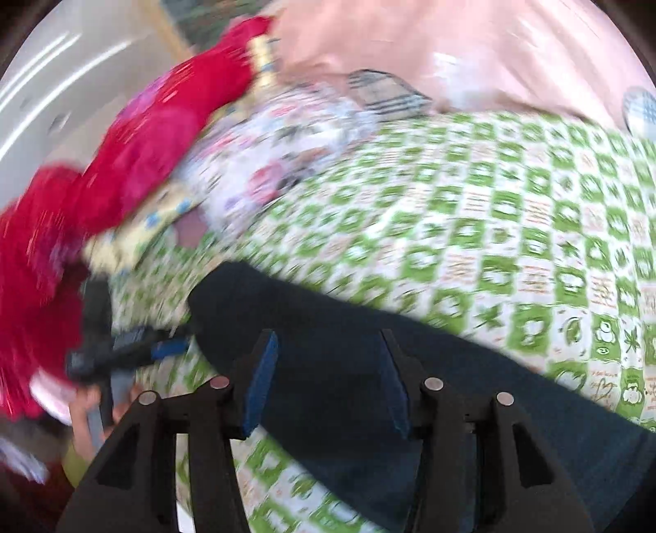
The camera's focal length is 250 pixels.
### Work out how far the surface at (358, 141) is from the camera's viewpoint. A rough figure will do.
45 cm or so.

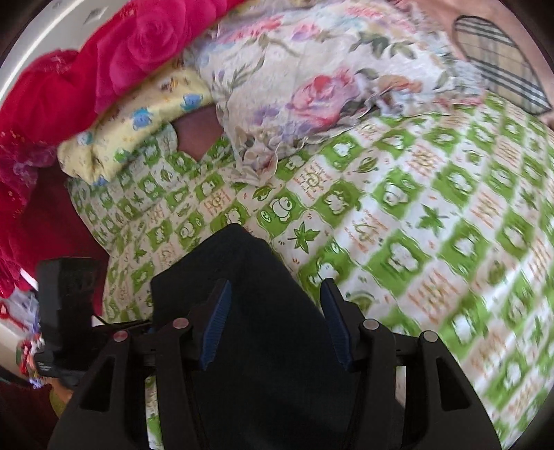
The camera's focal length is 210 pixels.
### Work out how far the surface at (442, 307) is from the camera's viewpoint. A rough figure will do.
11 cm or so.

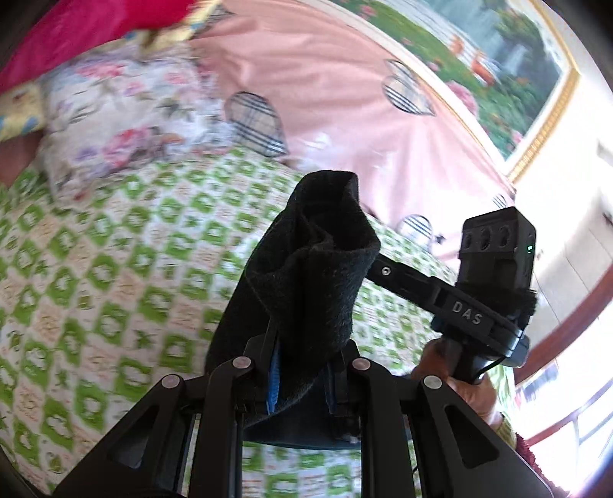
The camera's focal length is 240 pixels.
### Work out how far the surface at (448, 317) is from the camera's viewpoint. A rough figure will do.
10 cm or so.

